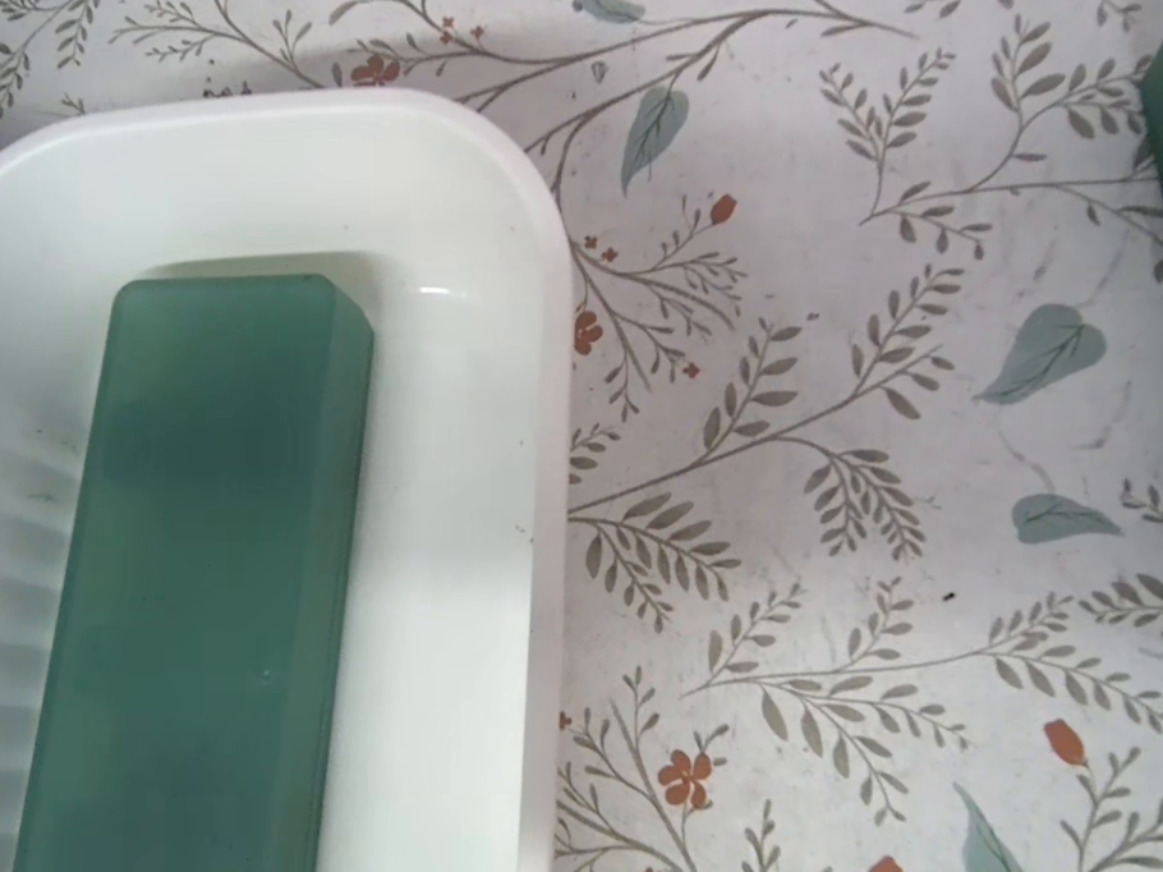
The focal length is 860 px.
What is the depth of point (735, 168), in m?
0.24
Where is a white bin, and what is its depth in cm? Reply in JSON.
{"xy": [375, 189], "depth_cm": 21.1}
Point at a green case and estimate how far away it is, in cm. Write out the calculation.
Pixel: (179, 770)
Endpoints: (44, 697), (329, 729)
Apparent size = √((329 - 44)² + (729 - 697)²) = 287 px
Real size ≈ 7.2 cm
Distance from the camera = focal length × real size / apparent size = 860 × 7.2 / 287 = 21.6 cm
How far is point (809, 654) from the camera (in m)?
0.21
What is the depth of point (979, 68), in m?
0.23
